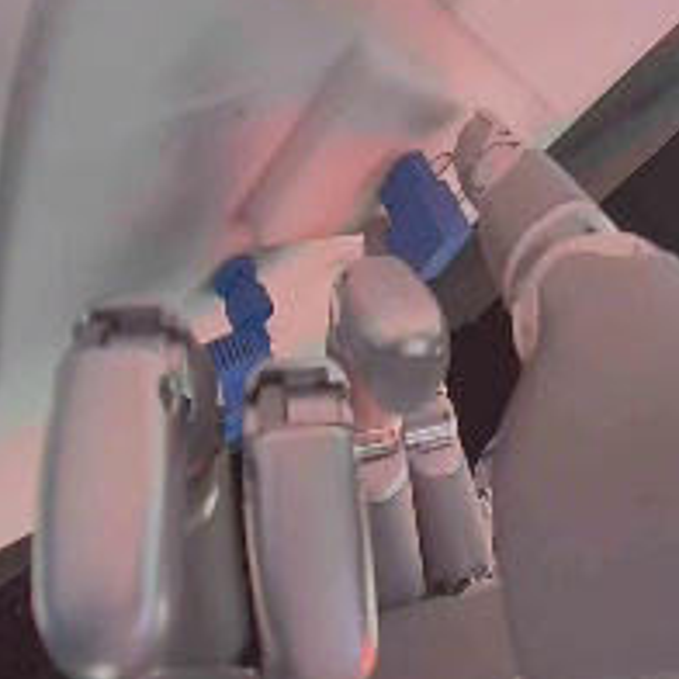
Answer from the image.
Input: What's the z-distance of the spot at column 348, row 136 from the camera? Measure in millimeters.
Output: 111 mm
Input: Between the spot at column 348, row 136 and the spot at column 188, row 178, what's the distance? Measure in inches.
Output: 1.5 in
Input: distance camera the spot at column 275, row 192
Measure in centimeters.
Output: 11.6 cm
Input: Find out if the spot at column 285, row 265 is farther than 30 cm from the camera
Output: No
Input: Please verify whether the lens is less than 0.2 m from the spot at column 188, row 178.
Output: Yes
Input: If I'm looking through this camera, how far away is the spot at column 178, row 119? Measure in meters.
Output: 0.079 m
